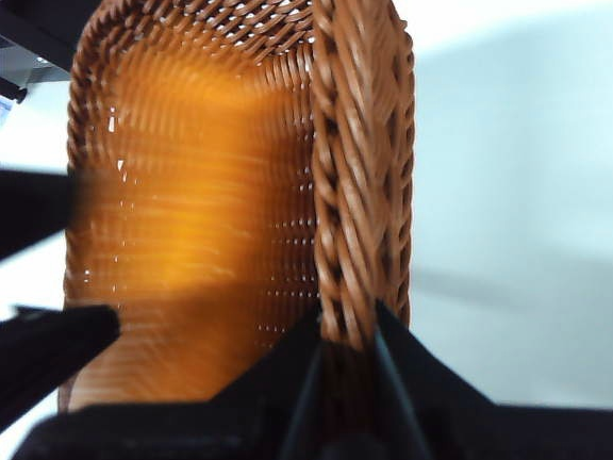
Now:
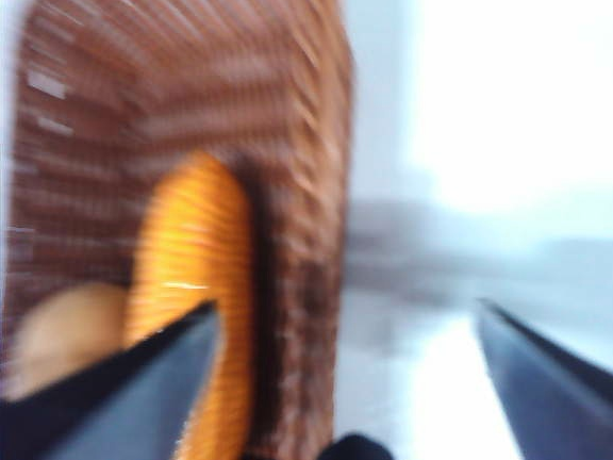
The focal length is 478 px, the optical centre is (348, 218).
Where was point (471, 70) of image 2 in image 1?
out of view
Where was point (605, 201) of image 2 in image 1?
out of view
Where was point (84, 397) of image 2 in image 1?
on the gripper
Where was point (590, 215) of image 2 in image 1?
out of view
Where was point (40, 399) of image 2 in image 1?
on the gripper
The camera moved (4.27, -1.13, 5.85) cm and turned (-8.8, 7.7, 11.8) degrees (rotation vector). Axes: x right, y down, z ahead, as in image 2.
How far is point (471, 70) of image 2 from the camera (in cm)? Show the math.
Match in image 1: out of view, so can't triangulate
Depth by eye: about 19.6 cm
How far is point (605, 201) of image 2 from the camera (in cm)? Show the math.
Match in image 1: out of view, so can't triangulate
Depth by eye: about 17.0 cm
